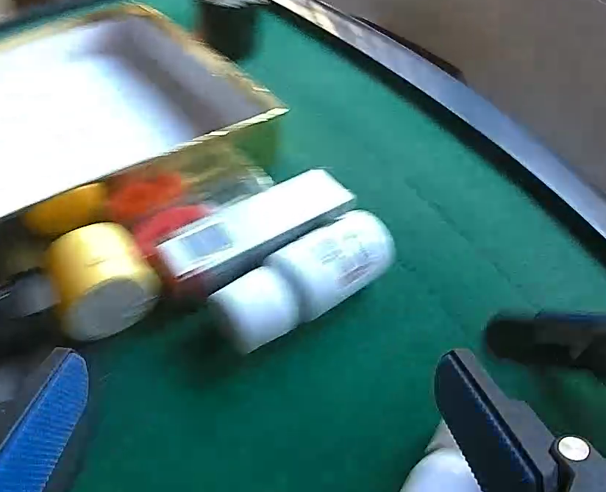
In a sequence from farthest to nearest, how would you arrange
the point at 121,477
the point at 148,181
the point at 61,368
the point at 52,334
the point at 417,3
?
the point at 417,3 > the point at 148,181 > the point at 52,334 > the point at 121,477 > the point at 61,368

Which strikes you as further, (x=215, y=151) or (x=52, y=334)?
(x=215, y=151)

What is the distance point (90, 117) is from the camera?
29.1 centimetres

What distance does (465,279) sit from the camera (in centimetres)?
23.9

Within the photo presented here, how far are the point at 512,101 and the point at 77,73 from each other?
1018 mm

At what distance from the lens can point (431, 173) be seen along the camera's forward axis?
29.5 cm

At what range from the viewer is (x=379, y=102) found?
0.35 meters

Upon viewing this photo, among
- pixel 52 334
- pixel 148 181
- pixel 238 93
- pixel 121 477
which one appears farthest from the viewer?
pixel 238 93

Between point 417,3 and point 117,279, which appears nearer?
point 117,279

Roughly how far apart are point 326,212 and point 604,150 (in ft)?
3.17

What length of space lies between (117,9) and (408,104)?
27.3 cm

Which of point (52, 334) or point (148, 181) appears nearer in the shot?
point (52, 334)

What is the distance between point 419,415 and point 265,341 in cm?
7.6

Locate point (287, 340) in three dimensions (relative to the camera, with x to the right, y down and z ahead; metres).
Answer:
(-0.006, 0.043, 0.202)

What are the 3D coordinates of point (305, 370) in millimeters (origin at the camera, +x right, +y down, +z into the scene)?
(2, 54, 194)

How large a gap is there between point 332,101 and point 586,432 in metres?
0.29

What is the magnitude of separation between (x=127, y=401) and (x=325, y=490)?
0.291 ft

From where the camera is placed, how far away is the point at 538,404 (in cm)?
19.2

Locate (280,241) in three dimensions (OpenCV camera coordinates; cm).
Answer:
(-1.0, -0.2, 20.6)

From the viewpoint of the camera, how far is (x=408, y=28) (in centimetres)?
115.2

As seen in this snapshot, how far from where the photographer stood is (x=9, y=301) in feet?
0.62

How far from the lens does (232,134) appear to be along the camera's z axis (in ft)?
0.78

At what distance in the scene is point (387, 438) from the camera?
0.579 feet
